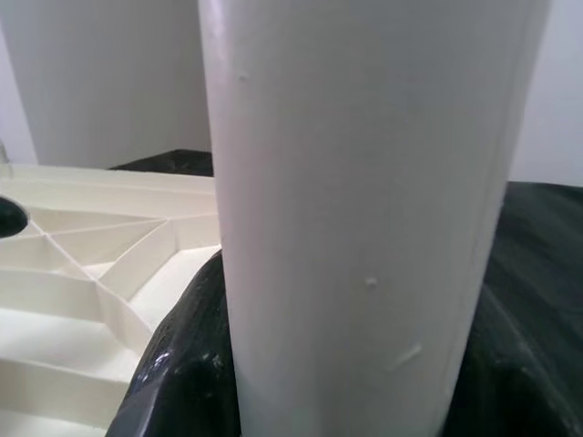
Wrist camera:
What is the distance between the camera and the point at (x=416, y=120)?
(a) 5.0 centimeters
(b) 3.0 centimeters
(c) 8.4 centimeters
(a) 5.0 centimeters
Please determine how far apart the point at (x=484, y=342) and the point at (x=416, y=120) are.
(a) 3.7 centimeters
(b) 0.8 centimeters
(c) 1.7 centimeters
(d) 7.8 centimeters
(a) 3.7 centimeters
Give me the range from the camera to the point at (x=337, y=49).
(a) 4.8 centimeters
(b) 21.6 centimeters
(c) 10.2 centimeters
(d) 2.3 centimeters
(a) 4.8 centimeters
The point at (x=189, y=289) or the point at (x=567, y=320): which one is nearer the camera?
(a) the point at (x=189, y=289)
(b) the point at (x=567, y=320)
(a) the point at (x=189, y=289)
